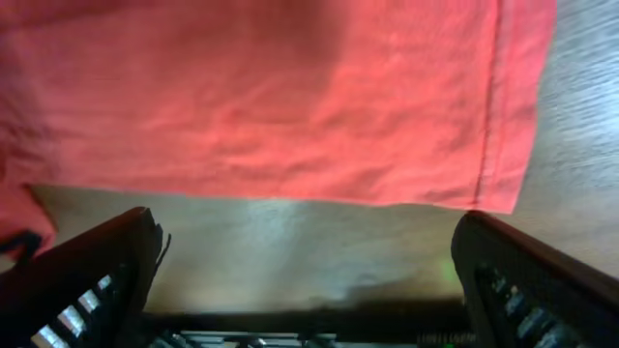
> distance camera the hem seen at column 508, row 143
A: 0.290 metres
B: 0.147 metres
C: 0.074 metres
B
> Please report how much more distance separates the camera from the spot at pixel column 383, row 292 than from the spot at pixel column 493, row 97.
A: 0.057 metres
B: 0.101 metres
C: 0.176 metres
B
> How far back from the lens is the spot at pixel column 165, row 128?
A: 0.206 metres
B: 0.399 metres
A
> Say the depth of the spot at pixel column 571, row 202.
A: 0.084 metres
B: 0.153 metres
B
